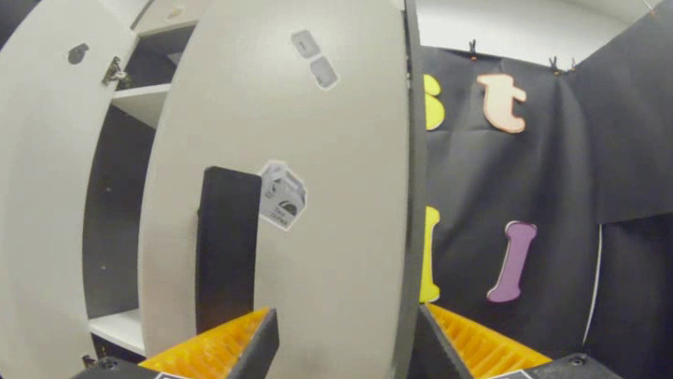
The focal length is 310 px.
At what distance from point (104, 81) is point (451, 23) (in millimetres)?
1300

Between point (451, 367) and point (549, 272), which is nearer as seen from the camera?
point (451, 367)

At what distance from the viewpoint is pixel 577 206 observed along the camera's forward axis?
772mm

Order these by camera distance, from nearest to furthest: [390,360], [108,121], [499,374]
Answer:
[499,374] → [390,360] → [108,121]

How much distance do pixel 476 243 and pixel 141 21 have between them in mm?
1066

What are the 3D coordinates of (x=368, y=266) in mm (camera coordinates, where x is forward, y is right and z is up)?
(281, 31, -85)

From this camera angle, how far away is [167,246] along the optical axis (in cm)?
19.2

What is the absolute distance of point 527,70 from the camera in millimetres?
942

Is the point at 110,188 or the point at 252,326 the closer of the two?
the point at 252,326

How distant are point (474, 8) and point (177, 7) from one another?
1305mm

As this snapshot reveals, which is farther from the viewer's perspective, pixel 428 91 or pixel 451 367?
pixel 428 91

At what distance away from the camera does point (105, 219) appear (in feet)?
1.39

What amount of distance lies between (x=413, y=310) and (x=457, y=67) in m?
1.05

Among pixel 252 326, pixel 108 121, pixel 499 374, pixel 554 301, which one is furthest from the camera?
pixel 554 301

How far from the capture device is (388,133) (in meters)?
0.31

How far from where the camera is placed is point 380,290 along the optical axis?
283 mm

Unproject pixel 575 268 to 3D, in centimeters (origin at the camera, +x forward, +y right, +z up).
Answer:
(73.7, 80.6, -29.8)

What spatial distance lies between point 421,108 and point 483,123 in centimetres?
69.5

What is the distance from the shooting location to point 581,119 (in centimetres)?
82.1

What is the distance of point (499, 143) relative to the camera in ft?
2.82

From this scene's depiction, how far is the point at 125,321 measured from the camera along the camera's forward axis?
16.48 inches

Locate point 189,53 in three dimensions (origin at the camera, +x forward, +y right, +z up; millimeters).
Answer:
(207, -124, 131)

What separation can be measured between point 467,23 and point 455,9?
0.12 m
